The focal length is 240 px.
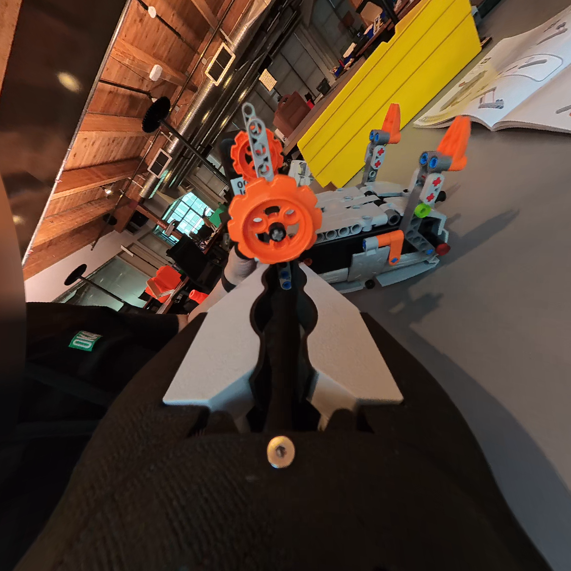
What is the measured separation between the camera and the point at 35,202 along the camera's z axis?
2.903 metres

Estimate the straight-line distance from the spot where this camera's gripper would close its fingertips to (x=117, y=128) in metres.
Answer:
5.959

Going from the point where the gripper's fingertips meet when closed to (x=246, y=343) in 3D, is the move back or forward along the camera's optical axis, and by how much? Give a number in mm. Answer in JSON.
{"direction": "back", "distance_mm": 72}

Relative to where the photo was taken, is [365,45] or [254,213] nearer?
[254,213]

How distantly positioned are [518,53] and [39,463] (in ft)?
1.915

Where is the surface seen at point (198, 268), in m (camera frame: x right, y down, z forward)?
(-0.915, -0.177, 2.520)

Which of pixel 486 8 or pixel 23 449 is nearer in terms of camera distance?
pixel 23 449

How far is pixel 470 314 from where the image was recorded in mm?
136

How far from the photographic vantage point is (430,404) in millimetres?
63

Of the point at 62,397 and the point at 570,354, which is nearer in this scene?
the point at 570,354

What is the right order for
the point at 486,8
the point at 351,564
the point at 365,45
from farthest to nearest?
the point at 365,45, the point at 486,8, the point at 351,564

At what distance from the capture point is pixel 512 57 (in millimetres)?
257

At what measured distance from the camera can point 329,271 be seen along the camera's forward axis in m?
0.164

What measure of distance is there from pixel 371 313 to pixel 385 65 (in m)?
0.380

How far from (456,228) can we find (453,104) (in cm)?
23.1

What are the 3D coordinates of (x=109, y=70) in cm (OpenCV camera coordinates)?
(-271.9, -332.1, 370.3)

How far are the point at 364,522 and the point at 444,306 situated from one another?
0.143m

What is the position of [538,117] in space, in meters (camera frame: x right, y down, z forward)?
(0.183, -0.122, 0.173)

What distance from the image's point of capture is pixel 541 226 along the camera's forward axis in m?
0.136

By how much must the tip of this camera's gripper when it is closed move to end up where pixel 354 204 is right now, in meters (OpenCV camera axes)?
(0.049, -0.042, 0.012)

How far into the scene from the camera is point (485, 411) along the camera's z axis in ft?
0.350

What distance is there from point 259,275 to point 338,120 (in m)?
0.382

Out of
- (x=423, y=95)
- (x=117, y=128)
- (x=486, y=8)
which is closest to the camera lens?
(x=423, y=95)

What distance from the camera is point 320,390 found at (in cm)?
6.9

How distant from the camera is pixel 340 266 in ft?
0.532

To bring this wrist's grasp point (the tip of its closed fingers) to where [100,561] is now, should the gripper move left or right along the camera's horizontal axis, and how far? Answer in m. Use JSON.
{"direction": "left", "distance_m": 0.027}

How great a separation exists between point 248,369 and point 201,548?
0.038 metres
